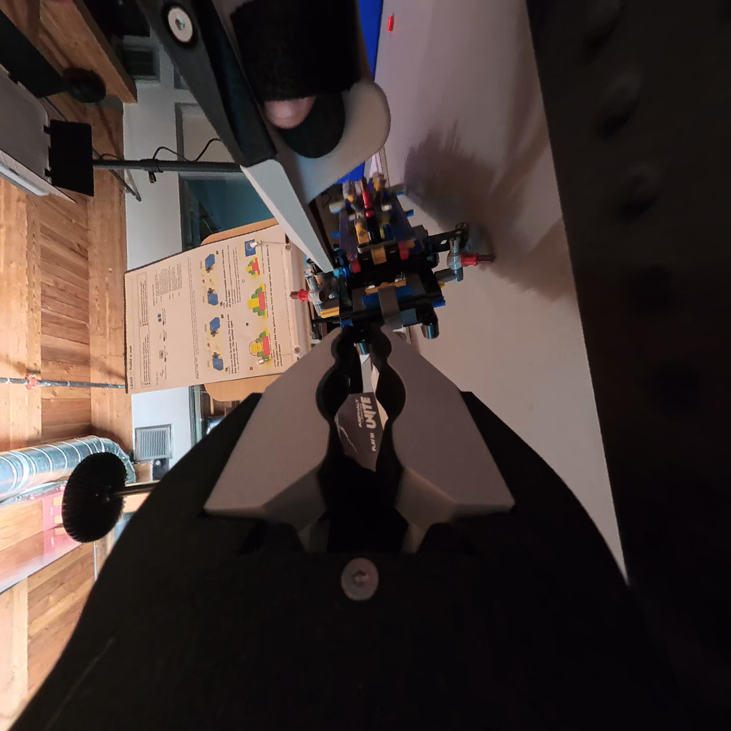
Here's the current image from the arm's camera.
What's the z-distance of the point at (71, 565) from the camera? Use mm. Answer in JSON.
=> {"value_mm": 3147}
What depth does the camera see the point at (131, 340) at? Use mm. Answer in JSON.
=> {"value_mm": 697}
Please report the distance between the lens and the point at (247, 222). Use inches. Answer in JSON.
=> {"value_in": 182.7}
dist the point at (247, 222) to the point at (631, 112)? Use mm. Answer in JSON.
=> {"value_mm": 5359}
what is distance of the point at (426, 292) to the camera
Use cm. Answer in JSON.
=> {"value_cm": 14.4}
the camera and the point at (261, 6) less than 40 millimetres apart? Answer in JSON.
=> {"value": false}
